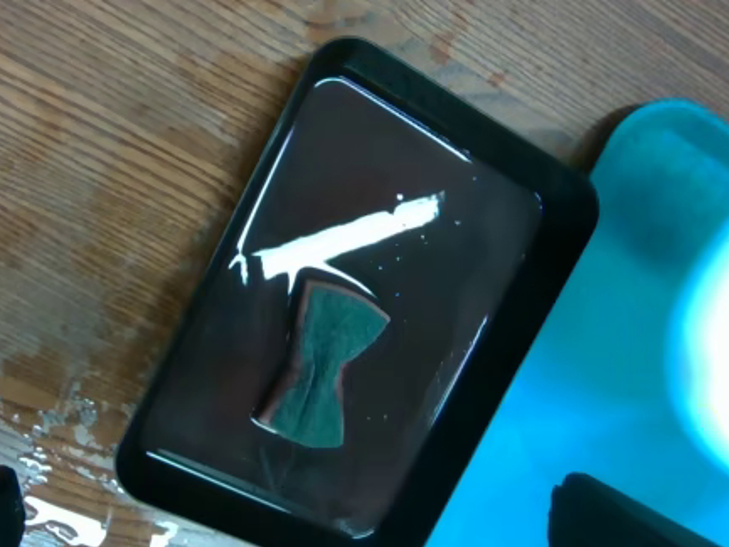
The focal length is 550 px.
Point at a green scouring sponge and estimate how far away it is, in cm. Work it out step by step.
Position in the image: (340, 318)
Opposite edges: (293, 441), (350, 292)
Size in the image = √((350 - 293)² + (441 - 292)²) = 160 px
Real size ≈ 9.5 cm
Distance = focal length × real size / size in the image = 550 × 9.5 / 160 = 32.7 cm
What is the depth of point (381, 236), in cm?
33.2
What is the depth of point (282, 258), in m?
0.325
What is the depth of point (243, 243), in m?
0.321
